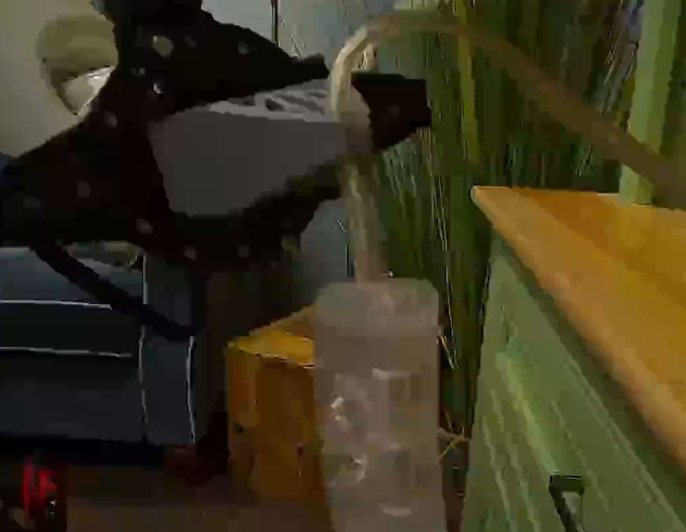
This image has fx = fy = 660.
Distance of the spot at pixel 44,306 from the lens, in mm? Estimated at 1359 mm.
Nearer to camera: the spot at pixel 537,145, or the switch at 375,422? It looks like the switch at 375,422 is nearer.
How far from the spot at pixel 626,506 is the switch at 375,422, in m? My estimate is 0.222 m.
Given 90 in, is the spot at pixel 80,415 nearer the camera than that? Yep
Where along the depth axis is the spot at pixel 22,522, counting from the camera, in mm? It's 1012 mm away.
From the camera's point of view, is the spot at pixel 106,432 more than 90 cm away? Yep
